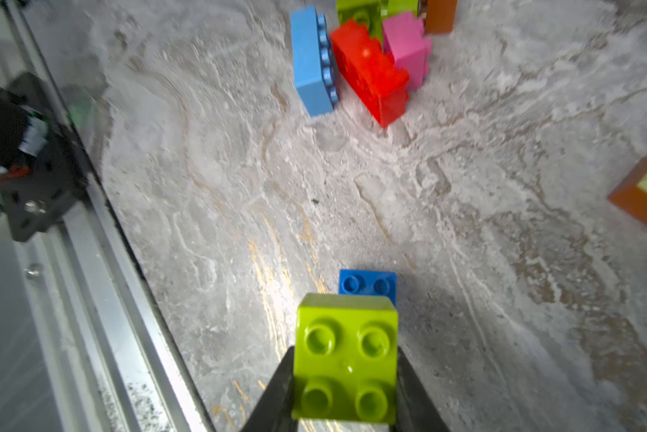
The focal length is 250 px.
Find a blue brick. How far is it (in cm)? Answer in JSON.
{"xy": [366, 283], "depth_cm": 13.5}
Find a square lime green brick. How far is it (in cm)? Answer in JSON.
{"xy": [345, 359], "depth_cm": 7.8}
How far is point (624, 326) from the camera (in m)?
0.122
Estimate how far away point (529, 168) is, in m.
0.150
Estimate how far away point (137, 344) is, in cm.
17.6
